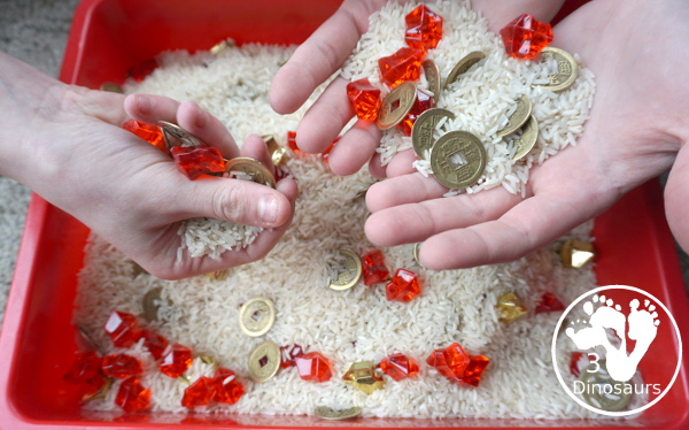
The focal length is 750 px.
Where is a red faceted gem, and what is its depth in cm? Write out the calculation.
Location: (198, 160)
Edge pixels: (172, 156), (224, 164)
Apparent span = √((224 - 172)² + (164 - 156)²) = 53 px
Physical span ≈ 2.2 cm
Distance from the camera = focal length · physical span / apparent span = 750 · 2.2 / 53 = 31.1 cm
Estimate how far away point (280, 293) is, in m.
0.39
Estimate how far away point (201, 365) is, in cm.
37.6
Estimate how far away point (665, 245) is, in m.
0.37
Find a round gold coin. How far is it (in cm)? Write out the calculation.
Location: (457, 159)
Edge pixels: (448, 186), (466, 131)
Apparent span = √((466 - 448)² + (186 - 131)²) = 58 px
Physical span ≈ 2.6 cm
Distance from the camera = focal length · physical span / apparent span = 750 · 2.6 / 58 = 33.6 cm
